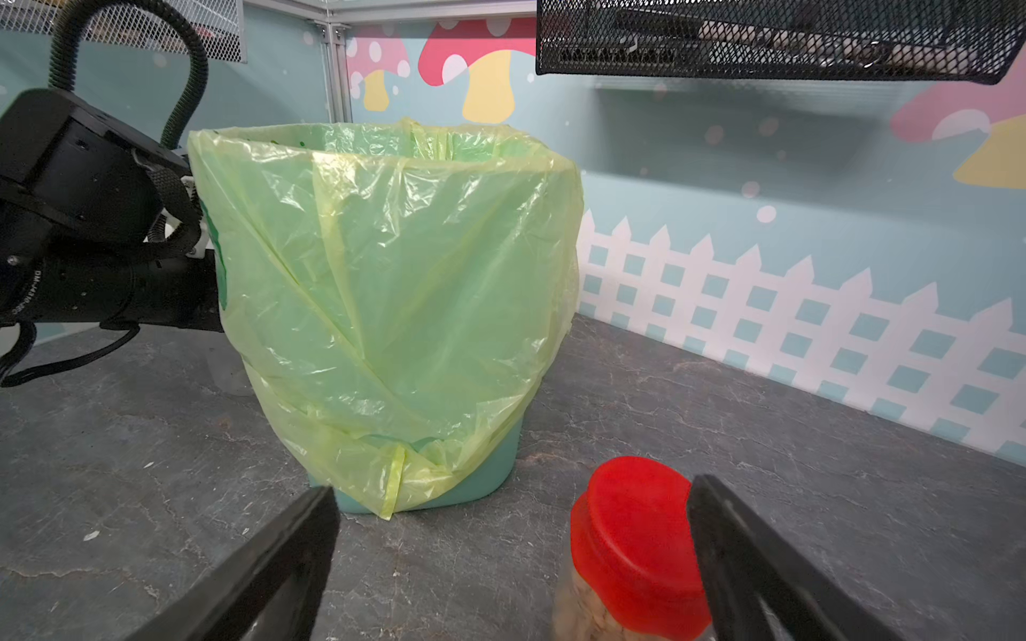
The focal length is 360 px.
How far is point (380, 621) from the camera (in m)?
0.24
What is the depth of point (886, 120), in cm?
41.0
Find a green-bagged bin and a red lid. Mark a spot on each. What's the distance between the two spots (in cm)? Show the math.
Green-bagged bin: at (393, 236), depth: about 16.6 cm
Red lid: at (632, 548), depth: about 15.8 cm
Gap across the image: about 16.8 cm
Depth gap = 16.6 - 15.8 = 0.8 cm
Total distance = sqrt(gap across the image^2 + depth gap^2) = sqrt(16.8^2 + 0.8^2) = 16.8 cm
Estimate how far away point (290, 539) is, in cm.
7.8
